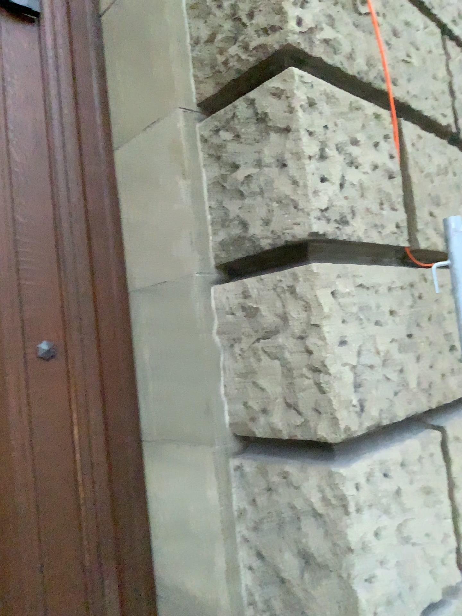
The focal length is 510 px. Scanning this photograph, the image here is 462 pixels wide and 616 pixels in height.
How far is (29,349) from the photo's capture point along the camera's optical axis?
1.58 metres

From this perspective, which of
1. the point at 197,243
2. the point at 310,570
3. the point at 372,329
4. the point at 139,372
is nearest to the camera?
the point at 310,570

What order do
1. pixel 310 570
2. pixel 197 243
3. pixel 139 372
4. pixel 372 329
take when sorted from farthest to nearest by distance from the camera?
pixel 139 372
pixel 197 243
pixel 372 329
pixel 310 570

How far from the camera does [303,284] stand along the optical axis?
1284 mm

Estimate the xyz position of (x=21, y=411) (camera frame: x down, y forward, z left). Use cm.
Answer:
(33, 153, 62)

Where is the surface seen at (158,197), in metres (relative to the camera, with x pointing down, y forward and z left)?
(-0.32, 1.59, 0.22)

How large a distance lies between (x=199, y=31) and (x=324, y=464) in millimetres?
1299

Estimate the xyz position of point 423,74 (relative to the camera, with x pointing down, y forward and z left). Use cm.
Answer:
(-90, 203, -77)

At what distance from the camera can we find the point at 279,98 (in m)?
1.34

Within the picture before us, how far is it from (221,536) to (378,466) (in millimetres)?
495

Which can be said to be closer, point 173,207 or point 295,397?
point 295,397

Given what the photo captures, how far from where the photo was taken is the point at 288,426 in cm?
131

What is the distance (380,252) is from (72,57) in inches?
49.5

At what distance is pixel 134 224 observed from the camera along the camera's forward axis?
5.61ft

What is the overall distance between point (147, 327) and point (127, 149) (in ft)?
1.99

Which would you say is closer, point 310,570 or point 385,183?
point 310,570

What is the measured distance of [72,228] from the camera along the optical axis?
1708mm

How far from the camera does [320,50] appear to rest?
1425 mm

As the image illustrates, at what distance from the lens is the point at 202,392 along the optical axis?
1.47 meters

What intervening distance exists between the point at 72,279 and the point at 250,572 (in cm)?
104

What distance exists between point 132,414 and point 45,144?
943 mm

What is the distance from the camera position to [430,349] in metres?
1.66

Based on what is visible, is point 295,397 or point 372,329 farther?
point 372,329
